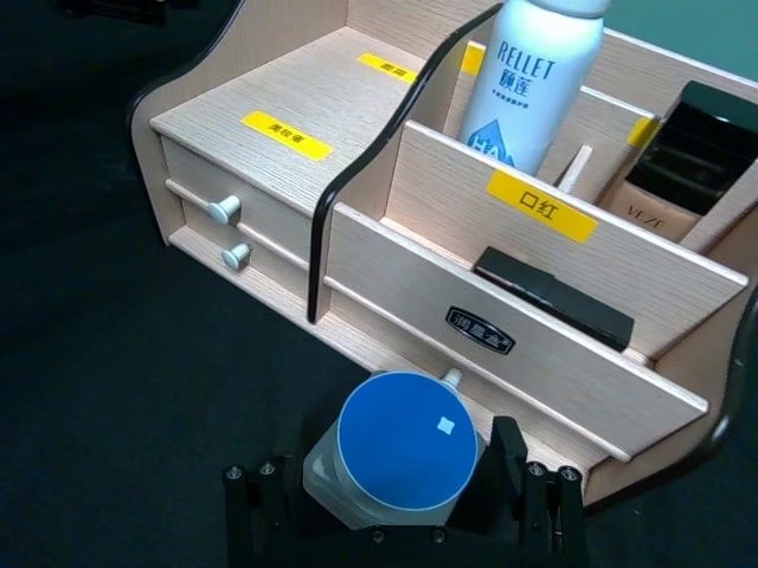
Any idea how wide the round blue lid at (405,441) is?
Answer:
5.2 centimetres
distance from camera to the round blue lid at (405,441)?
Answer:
17.3 centimetres
